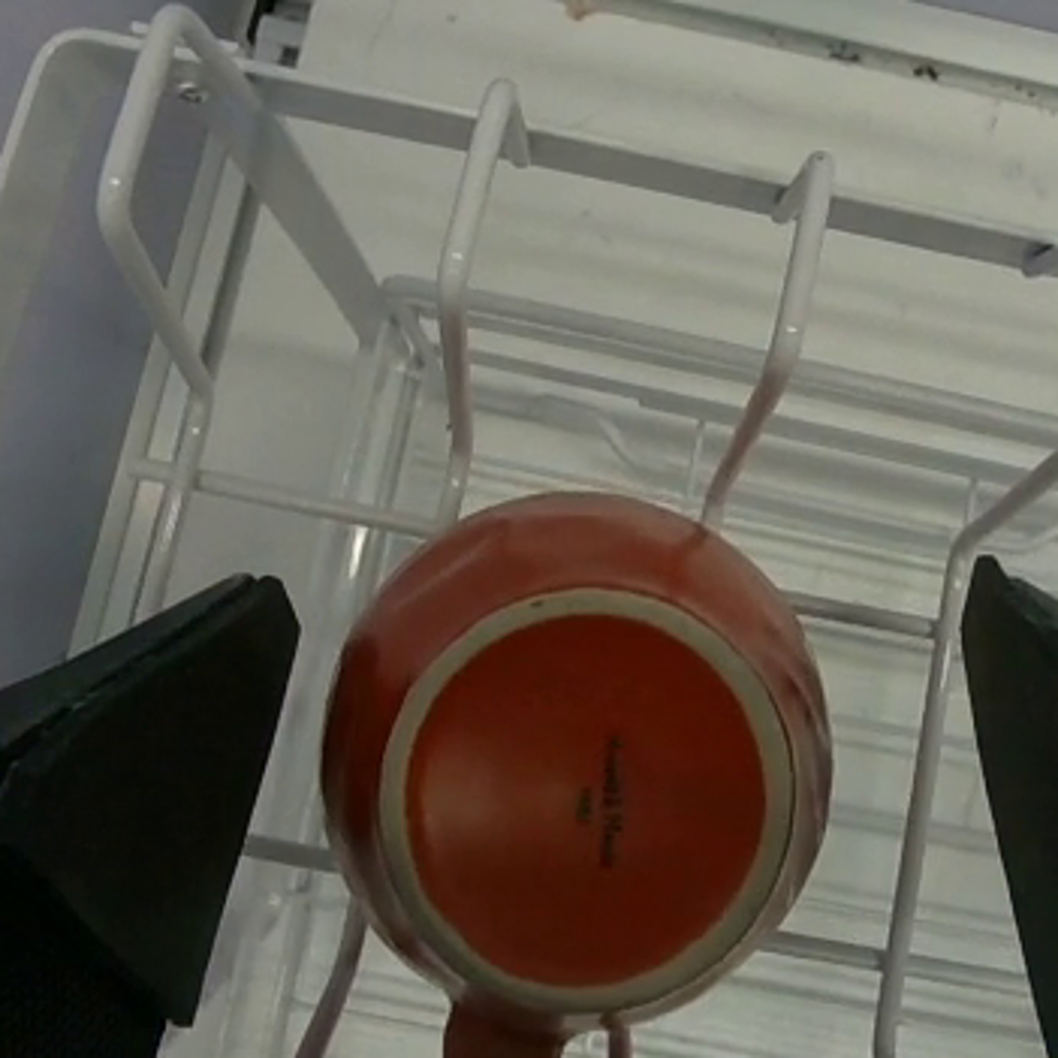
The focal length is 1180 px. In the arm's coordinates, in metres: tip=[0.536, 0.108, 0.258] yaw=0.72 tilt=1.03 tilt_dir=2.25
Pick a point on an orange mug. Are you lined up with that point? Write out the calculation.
Orange mug: pixel (577, 767)
Where the gripper would land if it went straight down: (614, 637)
Offset right in the picture ≈ -0.003 m
Offset up in the picture ≈ -0.013 m
Picture right, in the arm's axes = (cos(yaw), sin(yaw)) = (cos(0.72), sin(0.72)) = (0.752, 0.659)
Picture up, in the arm's axes = (-sin(yaw), cos(yaw)) = (-0.659, 0.752)
Move = offset right × picture right + offset up × picture up = -0.003 × (0.752, 0.659) + (-0.013) × (-0.659, 0.752) = (0.006, -0.012) m
New position = tip + move = (0.536, 0.108) + (0.006, -0.012) = (0.542, 0.096) m
Length of the move = √(0.006² + (-0.012)²) = 0.013 m
Lined up (within 0.02 m)? 0.013 < 0.02, so yes
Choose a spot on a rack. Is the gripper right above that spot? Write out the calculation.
Rack: pixel (643, 396)
Where the gripper would land if it went straight down: (614, 637)
Offset right in the picture ≈ 0.013 m
Offset up in the picture ≈ 0.087 m
Picture right, in the arm's axes = (cos(yaw), sin(yaw)) = (cos(0.72), sin(0.72)) = (0.752, 0.659)
Picture up, in the arm's axes = (-sin(yaw), cos(yaw)) = (-0.659, 0.752)
Move = offset right × picture right + offset up × picture up = 0.013 × (0.752, 0.659) + 0.087 × (-0.659, 0.752) = (-0.048, 0.074) m
New position = tip + move = (0.536, 0.108) + (-0.048, 0.074) = (0.488, 0.182) m
Length of the move = √((-0.048)² + 0.074²) = 0.088 m
Lined up (within 0.02 m)? 0.088 ≥ 0.02, so no
